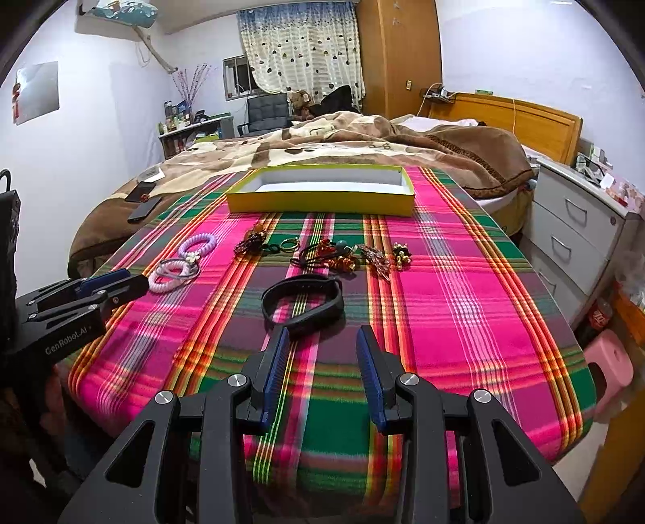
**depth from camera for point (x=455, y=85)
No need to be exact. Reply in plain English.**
The distance between the camera and point (x=455, y=85) comes out to 136 centimeters.

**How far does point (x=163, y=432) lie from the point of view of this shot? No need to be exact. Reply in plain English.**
Along the camera's viewing axis, point (x=163, y=432) is 5 centimeters out.

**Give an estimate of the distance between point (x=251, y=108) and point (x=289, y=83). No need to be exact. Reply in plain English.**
The estimated distance from point (x=289, y=83) to point (x=251, y=108) is 50 centimeters.

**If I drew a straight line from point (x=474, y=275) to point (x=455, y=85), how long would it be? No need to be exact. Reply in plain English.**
In the real scene, point (x=474, y=275) and point (x=455, y=85) are separated by 211 centimeters, point to point.

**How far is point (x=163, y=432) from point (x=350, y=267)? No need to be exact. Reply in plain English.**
Point (x=163, y=432) and point (x=350, y=267) sit about 20 centimeters from each other.

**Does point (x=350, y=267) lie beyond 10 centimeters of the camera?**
yes

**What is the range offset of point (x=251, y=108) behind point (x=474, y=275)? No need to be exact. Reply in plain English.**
The depth offset of point (x=251, y=108) relative to point (x=474, y=275) is 198 centimeters.

